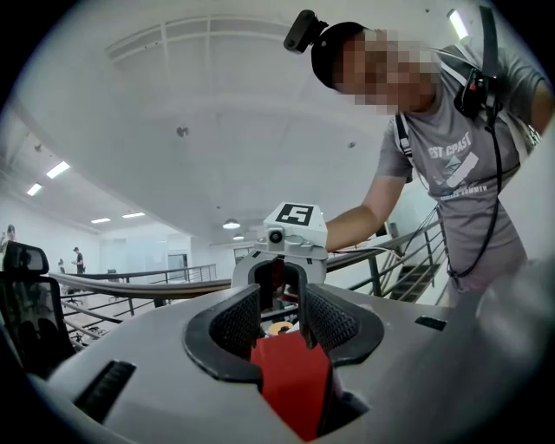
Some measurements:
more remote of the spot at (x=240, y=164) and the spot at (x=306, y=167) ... spot at (x=306, y=167)
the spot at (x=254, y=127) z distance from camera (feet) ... 8
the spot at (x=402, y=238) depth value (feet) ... 4
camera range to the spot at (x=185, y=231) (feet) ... 13
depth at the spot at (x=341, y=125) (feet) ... 9
